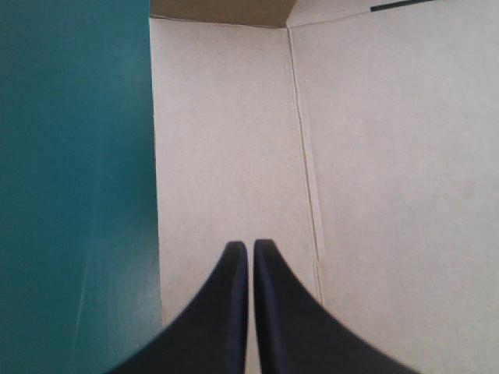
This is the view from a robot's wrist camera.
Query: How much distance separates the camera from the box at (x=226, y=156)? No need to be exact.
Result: approx. 28 centimeters
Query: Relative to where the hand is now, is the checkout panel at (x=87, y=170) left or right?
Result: The camera can't see the checkout panel from here.
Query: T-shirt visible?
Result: no
